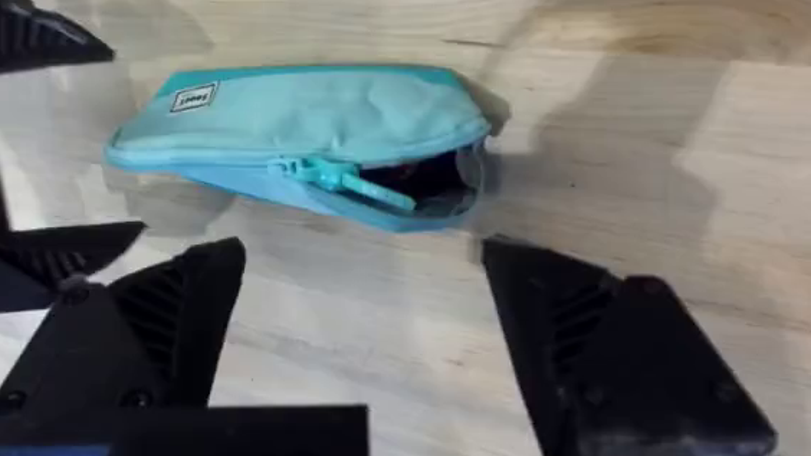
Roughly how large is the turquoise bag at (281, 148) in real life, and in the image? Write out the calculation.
Real size ≈ 21.5 cm
Edges: (107, 148), (482, 148)
Size in the image = 482 − 107 = 375 px
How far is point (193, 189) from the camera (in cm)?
40.7
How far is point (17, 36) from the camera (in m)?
0.276
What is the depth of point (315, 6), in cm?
33.7
